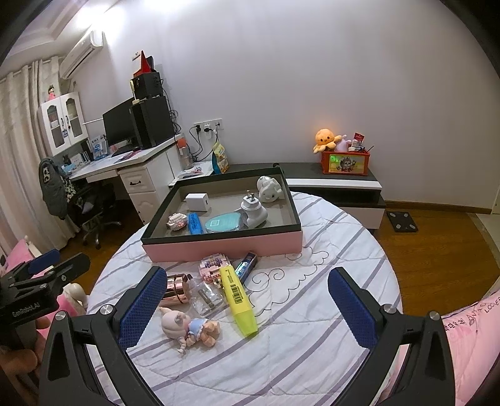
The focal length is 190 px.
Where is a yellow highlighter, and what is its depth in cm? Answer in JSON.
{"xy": [238, 300], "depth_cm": 23.5}
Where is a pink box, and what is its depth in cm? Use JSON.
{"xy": [219, 247], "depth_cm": 31.1}
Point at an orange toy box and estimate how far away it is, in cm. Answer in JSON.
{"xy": [345, 162], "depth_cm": 112.6}
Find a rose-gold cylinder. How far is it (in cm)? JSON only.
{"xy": [177, 289], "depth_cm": 24.5}
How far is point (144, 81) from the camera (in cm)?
99.4
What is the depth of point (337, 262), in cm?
28.0
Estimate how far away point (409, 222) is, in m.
1.20
